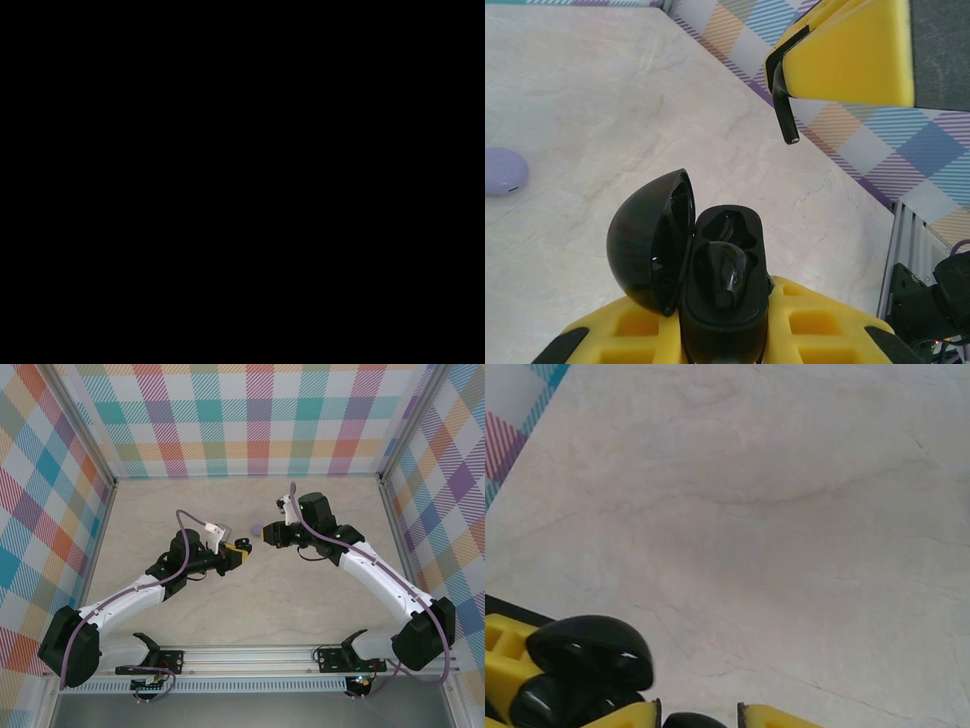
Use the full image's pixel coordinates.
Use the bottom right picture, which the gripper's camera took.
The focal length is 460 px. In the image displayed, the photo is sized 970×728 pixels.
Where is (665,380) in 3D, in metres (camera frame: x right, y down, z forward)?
(-0.073, -0.193, 0.534)

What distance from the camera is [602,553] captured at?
1.584ft

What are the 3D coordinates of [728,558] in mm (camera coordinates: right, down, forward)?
(0, 11, 402)

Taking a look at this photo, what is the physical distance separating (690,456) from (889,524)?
0.213 meters

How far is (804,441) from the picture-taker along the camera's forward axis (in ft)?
1.331

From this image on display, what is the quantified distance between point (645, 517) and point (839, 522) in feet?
0.662

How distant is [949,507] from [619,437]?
365 millimetres

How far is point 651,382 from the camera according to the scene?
54.5 cm

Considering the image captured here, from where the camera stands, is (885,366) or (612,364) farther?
(612,364)

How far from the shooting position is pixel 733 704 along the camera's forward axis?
35.1cm

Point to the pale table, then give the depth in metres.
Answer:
[794, 451], 0.408 metres

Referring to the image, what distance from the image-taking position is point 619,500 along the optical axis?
0.500 metres

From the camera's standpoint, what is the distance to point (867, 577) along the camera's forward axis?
33.7cm

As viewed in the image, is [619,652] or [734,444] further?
[734,444]

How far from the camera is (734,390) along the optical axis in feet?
1.544

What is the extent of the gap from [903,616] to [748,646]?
11.7 centimetres

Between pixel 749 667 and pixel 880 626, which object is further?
pixel 749 667

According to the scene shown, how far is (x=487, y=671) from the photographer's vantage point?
153mm
